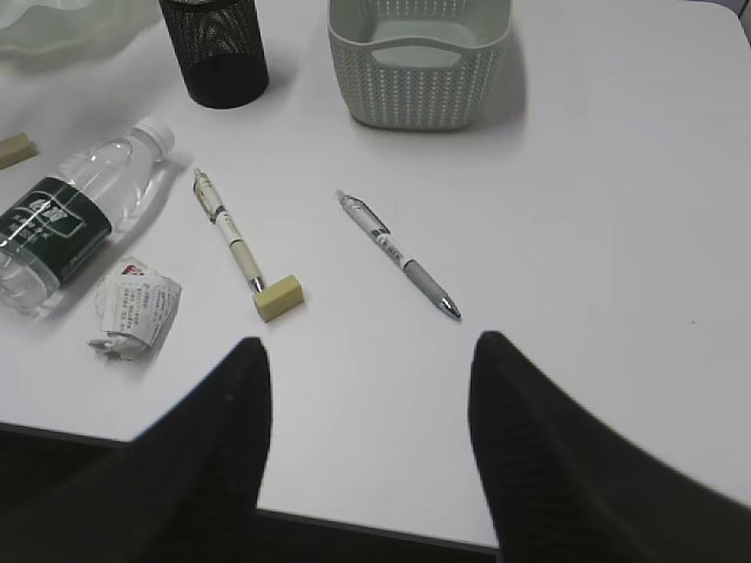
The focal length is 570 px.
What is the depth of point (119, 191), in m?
0.427
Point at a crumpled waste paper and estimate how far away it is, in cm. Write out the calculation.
Position in the image: (133, 306)
Endpoints: (95, 296), (169, 328)
Span in the image = √((169 - 95)² + (328 - 296)²) = 81 px
True span ≈ 5.1 cm
Distance = focal length × true span / span in the image = 570 × 5.1 / 81 = 35.9 cm
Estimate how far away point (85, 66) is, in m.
0.567
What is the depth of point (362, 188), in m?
0.465
